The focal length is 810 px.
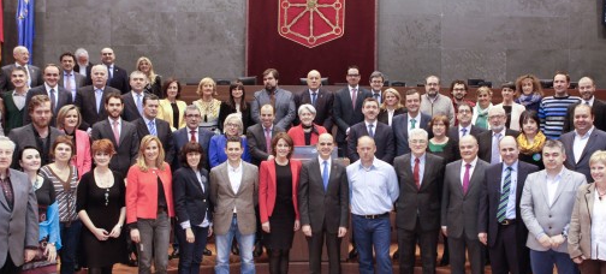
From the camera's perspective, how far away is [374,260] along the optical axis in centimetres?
715

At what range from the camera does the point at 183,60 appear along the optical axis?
12.0 m

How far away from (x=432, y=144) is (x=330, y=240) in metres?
1.18

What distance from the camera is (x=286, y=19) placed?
1203 centimetres

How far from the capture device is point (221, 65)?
12.0 metres

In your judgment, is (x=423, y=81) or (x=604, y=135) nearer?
(x=604, y=135)

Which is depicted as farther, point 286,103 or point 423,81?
point 423,81

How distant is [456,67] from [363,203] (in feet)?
19.7

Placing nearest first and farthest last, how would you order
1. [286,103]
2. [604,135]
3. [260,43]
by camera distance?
[604,135] < [286,103] < [260,43]

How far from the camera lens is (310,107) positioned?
7180mm

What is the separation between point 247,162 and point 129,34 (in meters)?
5.91

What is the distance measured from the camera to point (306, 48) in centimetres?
1200

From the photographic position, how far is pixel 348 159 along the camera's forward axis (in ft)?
23.4

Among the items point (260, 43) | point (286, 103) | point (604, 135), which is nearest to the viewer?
point (604, 135)

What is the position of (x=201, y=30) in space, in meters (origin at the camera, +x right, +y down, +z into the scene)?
(-1.50, -1.57, 12.03)

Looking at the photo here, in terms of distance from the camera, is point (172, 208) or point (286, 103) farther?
point (286, 103)

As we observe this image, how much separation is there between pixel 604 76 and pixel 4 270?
9.75 m

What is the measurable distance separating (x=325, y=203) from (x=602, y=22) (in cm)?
729

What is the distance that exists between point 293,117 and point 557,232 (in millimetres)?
3219

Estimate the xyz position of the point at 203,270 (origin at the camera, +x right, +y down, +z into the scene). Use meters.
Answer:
(-0.85, 1.15, 6.94)

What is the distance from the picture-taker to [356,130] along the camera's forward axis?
23.7ft

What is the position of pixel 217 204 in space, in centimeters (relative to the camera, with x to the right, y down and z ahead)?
(-69, 55, 655)

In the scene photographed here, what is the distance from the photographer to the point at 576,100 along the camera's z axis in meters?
6.90
